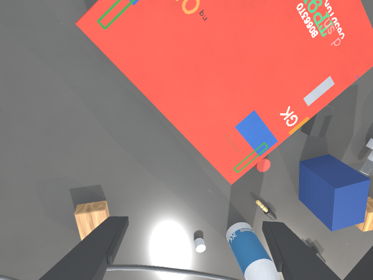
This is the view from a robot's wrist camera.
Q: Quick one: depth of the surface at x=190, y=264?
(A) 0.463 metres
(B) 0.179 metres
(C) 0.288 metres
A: (A)
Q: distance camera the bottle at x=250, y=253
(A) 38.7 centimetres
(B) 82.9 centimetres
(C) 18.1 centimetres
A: (A)
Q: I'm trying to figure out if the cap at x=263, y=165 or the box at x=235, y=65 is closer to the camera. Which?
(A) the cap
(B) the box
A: (B)
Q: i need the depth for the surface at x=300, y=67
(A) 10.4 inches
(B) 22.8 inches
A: (A)
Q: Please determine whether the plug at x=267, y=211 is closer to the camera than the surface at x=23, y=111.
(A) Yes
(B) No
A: (B)
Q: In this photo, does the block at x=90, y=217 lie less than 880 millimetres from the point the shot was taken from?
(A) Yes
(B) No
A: (A)
